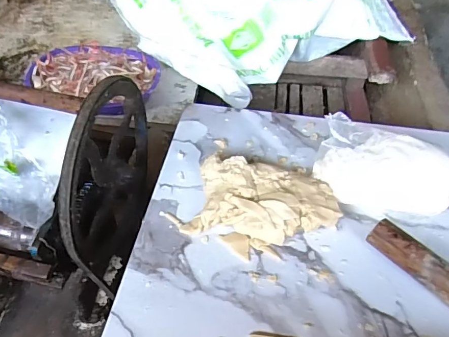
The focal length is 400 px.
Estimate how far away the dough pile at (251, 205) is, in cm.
50.2
